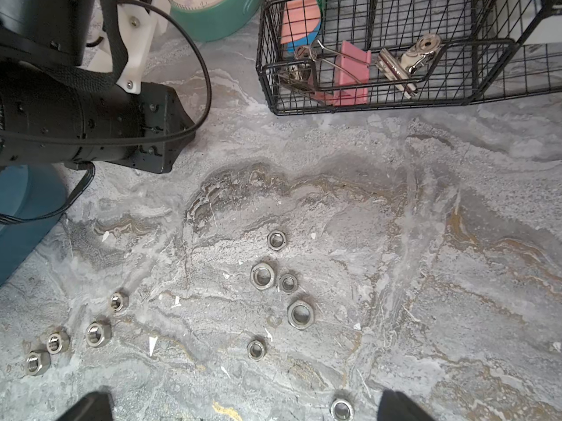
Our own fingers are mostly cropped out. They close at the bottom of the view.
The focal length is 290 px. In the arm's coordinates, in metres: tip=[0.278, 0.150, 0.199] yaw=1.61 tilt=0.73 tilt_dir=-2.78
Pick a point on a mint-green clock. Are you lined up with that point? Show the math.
Mint-green clock: at (212, 6)
Where the gripper would land, going straight down: (303, 343)
Error right in the image: about -0.083 m
Error up in the image: about 0.330 m
Image right, in the arm's axes = (cos(yaw), sin(yaw)) = (cos(1.61), sin(1.61)) = (-0.039, 0.999)
Image up, in the arm's axes = (-sin(yaw), cos(yaw)) = (-0.999, -0.039)
Move = error right * image right + error up * image up = -0.083 * (-0.039, 0.999) + 0.330 * (-0.999, -0.039) = (-0.326, -0.096) m
Goal = tip + move = (0.278, 0.150) + (-0.326, -0.096) = (-0.048, 0.054) m
Distance to move = sqrt((-0.326)^2 + (-0.096)^2) = 0.340 m
Lined up (within 0.02 m)? 0.340 >= 0.02, so no
